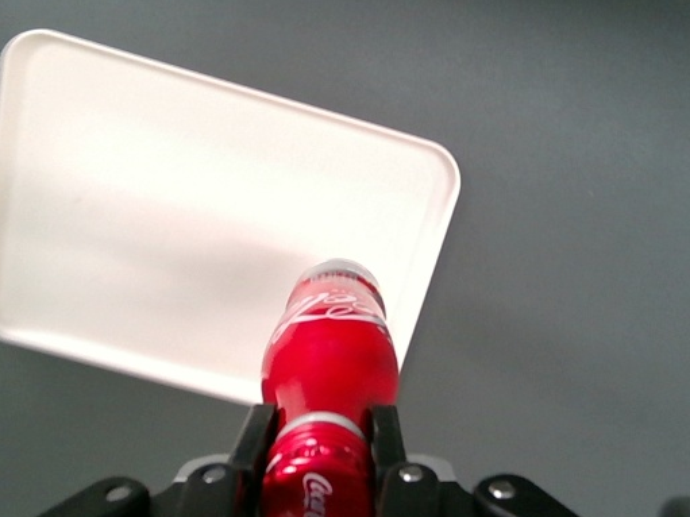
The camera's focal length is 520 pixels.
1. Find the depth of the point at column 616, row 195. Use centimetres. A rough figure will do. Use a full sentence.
The point at column 616, row 195 sits 44 cm from the camera.
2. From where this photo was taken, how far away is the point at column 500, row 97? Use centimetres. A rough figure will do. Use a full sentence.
The point at column 500, row 97 is at a depth of 42 cm.
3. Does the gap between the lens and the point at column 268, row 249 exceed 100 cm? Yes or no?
No.
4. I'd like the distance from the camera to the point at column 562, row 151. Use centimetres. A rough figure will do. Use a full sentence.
The estimated depth of the point at column 562, row 151 from the camera is 43 cm.
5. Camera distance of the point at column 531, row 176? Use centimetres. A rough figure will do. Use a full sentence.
The scene depth at the point at column 531, row 176 is 44 cm.
